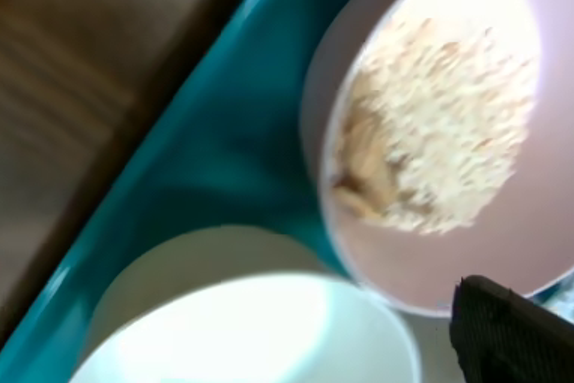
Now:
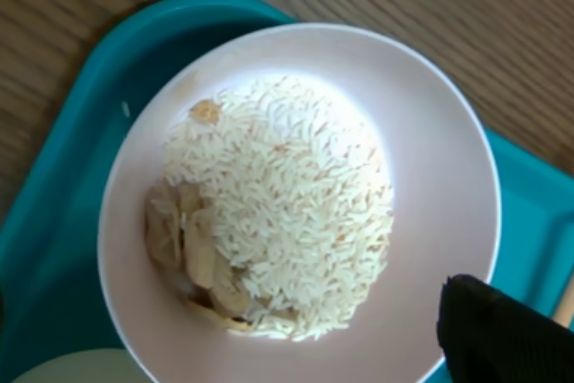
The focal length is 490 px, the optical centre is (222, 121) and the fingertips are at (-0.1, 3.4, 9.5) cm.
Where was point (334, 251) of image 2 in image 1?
[474, 155]
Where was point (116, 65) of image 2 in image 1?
out of view
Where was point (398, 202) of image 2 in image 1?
[538, 114]
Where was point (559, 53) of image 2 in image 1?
out of view
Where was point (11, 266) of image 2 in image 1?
[174, 140]
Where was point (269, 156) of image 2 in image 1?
[439, 54]
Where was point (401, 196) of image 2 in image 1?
[543, 108]
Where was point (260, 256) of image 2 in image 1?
[416, 152]
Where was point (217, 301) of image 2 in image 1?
[372, 191]
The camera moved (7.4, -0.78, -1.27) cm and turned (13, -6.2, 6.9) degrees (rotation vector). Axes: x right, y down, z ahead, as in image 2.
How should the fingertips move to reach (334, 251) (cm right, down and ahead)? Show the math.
Same point in image 1: (474, 155)
Lens distortion: small
Without the rotation = (474, 155) rotated by (-13, 6.2, -6.9) degrees = (566, 239)
Shift in x = 566 - 334 = 232 px
Pixels from centre = 566 - 222 = 344 px
Depth = (focal length × move right - pixels from centre × move ahead) / shift = (490 × 7.4 - 344 × (-1.27)) / 232 = (3626 - (-436.88)) / 232 = 4062.88 / 232 = 17.5 cm
Right of the camera = (x - centre x) × depth / focal length = (334 - 222) × 17.5 / 490 = 4.0 cm
Down from the camera = (y - centre y) × depth / focal length = (251 - 121) × 17.5 / 490 = 4.6 cm
From the fingertips = (right, down, depth) - fingertips = (4.0, 4.6, 17.5) - (-0.1, 3.4, 9.5) = (4.1, 1.2, 8.0) cm
Is that point where the fingertips would close? no
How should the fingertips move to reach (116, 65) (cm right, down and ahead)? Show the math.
Same point in image 1: out of view, so can't triangulate
Depth by eye ≈ 16.1 cm
Right of the camera = (x - centre x) × depth / focal length = (116 - 222) × 16.1 / 490 = -3.5 cm
Down from the camera = (y - centre y) × depth / focal length = (65 - 121) × 16.1 / 490 = -1.8 cm
From the fingertips = (right, down, depth) - fingertips = (-3.5, -1.8, 16.1) - (-0.1, 3.4, 9.5) = (-3.4, -5.2, 6.6) cm
Is that point where the fingertips would close? no
